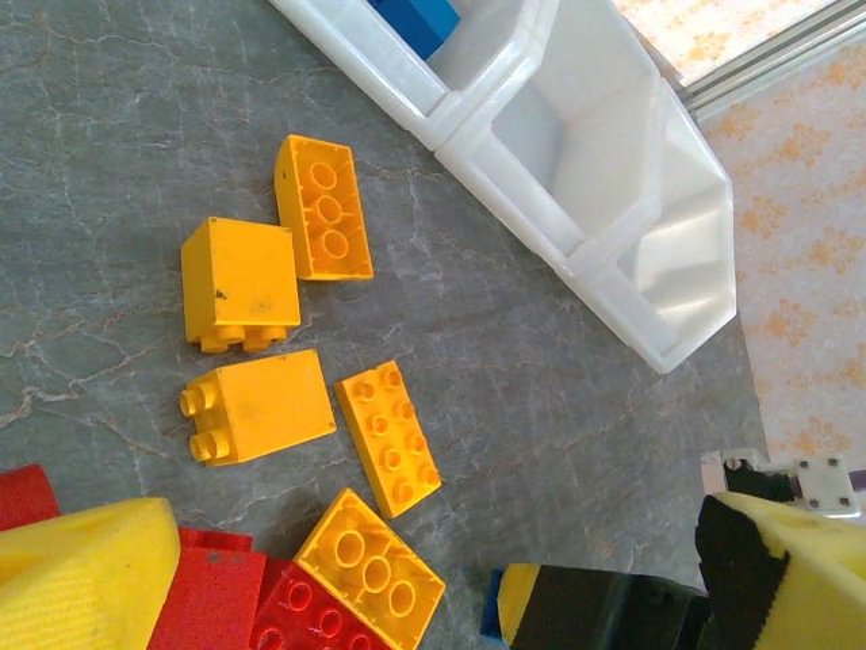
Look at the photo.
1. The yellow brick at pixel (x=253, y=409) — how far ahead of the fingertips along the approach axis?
Still 7.8 cm.
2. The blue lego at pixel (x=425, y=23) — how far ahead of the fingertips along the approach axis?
Still 27.0 cm.
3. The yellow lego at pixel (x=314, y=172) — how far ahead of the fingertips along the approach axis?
Still 17.3 cm.
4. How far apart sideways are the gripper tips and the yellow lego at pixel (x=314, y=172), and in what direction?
5.4 cm left.
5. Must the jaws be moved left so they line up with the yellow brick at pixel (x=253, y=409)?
Yep
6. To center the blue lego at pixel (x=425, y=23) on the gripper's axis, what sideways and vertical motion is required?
The alignment correction needed for the blue lego at pixel (x=425, y=23) in the gripper frame is 0.6 cm left and 9.5 cm up.
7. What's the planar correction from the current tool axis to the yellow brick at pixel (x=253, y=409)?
It's 6.0 cm left and 3.0 cm down in the gripper's frame.
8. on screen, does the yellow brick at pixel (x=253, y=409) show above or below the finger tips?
In the photo, the yellow brick at pixel (x=253, y=409) is above the finger tips.
